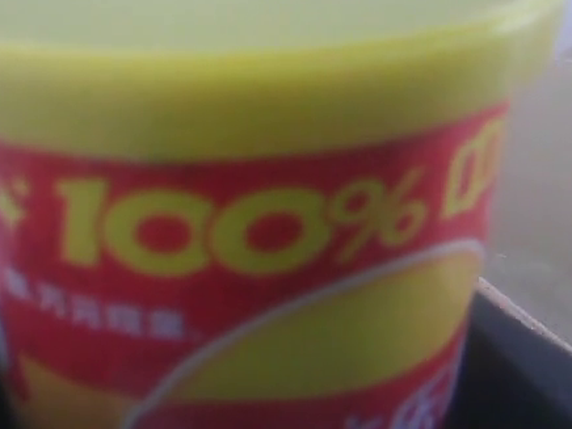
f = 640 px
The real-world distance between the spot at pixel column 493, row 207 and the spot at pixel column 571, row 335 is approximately 8.6cm.
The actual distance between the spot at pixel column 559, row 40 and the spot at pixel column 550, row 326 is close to 17.4cm.
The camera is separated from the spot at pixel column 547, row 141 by 40.1cm.
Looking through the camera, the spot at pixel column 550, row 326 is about 40.9cm away.
